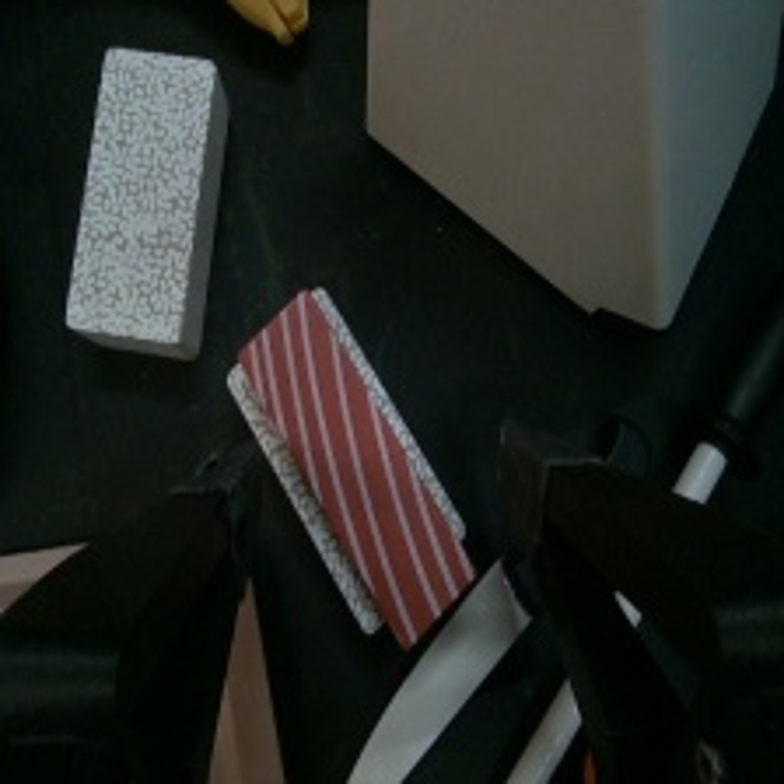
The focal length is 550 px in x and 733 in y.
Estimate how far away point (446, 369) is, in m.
0.152
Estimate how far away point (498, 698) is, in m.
0.139
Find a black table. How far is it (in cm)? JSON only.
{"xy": [12, 439], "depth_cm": 15.0}
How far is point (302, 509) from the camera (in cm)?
13.6
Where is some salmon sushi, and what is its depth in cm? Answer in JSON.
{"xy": [348, 460], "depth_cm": 12.6}
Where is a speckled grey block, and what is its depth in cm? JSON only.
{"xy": [152, 194], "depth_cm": 14.5}
